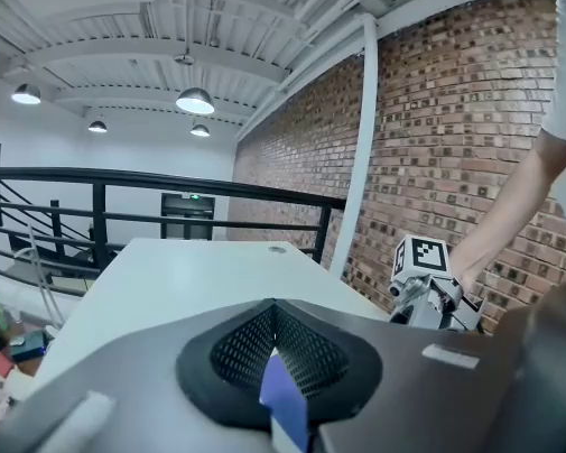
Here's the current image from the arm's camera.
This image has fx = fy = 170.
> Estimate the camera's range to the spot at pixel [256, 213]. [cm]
Approx. 321.0 centimetres
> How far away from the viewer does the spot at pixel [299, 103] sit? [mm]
Approx. 1950 millimetres
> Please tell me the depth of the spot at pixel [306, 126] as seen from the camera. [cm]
Approx. 181.8 centimetres
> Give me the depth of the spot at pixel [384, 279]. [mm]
Approx. 969 millimetres
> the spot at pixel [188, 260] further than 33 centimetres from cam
Yes
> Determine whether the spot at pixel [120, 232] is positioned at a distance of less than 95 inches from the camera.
No
